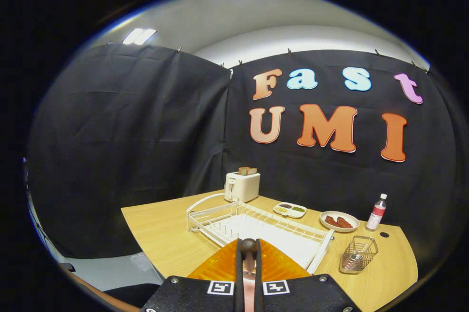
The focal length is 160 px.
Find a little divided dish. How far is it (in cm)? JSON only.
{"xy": [290, 209], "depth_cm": 69.5}
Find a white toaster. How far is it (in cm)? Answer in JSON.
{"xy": [242, 186], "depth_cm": 71.9}
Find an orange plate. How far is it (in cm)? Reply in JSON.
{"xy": [215, 268], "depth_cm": 8.2}
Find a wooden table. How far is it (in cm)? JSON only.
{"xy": [157, 232], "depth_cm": 43.2}
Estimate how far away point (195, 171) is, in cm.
114.2
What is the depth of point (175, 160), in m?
1.031
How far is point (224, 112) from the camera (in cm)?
122.8
